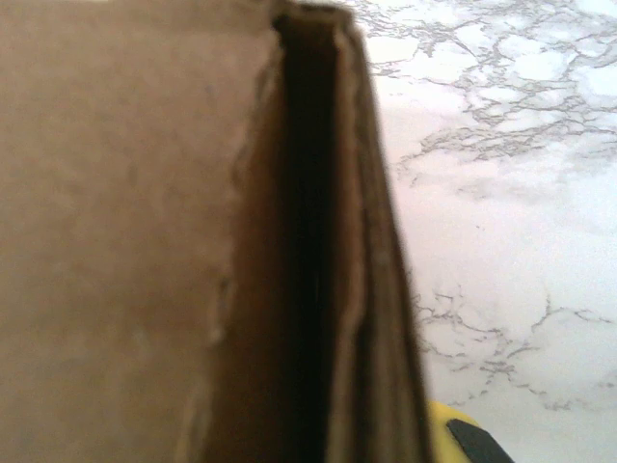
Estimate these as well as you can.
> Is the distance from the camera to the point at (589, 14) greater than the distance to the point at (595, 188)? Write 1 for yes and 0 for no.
1
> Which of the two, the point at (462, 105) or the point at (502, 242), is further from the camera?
The more distant is the point at (462, 105).
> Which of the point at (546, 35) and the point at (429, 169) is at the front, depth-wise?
The point at (429, 169), by the look of it.
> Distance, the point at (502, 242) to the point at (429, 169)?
Somewhere around 5.4 centimeters.
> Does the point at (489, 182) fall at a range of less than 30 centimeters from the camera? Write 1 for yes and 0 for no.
1
